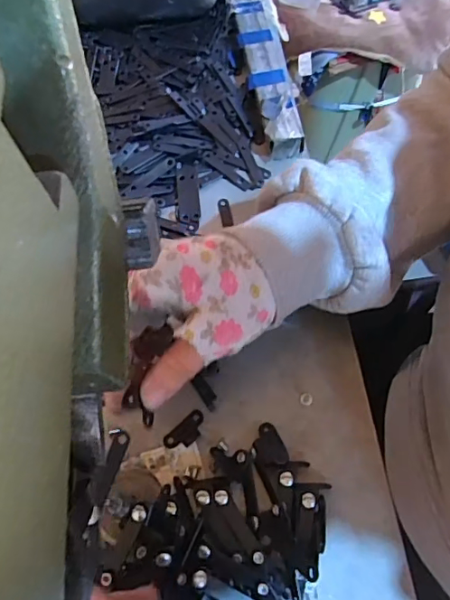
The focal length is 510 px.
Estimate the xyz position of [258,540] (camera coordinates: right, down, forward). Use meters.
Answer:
(0.020, 0.134, 0.294)

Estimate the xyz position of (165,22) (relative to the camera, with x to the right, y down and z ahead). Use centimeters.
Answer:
(-5.8, -27.4, 48.6)

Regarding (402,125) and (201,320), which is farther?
(402,125)

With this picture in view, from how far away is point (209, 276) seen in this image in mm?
262

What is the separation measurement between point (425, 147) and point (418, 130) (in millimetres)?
12

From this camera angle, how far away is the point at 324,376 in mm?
342

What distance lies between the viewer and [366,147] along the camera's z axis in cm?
31.6

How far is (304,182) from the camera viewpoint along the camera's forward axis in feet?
0.96

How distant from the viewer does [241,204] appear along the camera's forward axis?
40.3 centimetres

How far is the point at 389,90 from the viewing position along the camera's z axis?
3.245 ft

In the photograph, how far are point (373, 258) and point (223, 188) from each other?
6.55 inches

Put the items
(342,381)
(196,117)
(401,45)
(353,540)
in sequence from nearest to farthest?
(353,540), (342,381), (196,117), (401,45)

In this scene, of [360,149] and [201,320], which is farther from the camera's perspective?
[360,149]

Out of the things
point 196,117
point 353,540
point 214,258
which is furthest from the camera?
point 196,117

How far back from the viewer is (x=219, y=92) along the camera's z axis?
44.9 cm

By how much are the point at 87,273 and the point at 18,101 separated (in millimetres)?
49

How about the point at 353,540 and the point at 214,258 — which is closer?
the point at 214,258

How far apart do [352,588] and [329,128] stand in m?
0.95

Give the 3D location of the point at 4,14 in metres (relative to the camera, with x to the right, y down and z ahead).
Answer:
(-0.053, -0.068, 0.120)

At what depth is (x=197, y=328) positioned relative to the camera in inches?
10.46

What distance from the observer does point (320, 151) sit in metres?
1.11

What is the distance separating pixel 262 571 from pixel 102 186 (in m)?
0.23

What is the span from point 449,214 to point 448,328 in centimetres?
7.4
